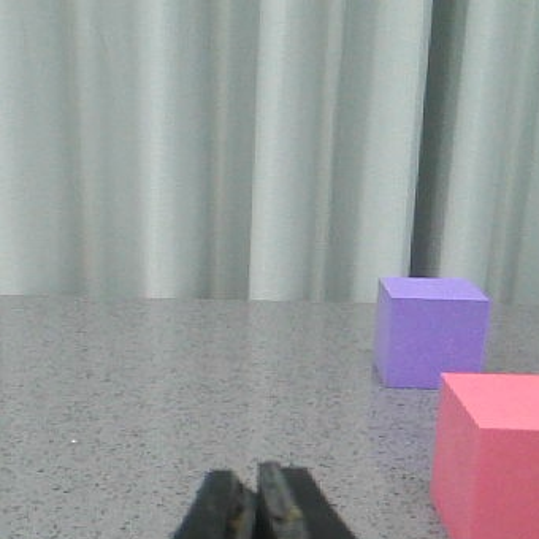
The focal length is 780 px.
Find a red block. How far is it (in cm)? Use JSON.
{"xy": [535, 454], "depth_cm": 28.4}
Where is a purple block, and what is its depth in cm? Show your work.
Position in the image: (430, 319)
Endpoints: (376, 332), (485, 332)
Size in pixels = 485 - 376 = 109 px
Physical size: about 6.8 cm
Distance from the camera = focal length * physical size / size in pixels = 780 * 6.8 / 109 = 48.7 cm
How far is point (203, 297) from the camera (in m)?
0.730
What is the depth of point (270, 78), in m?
0.650
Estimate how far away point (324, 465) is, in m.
0.384
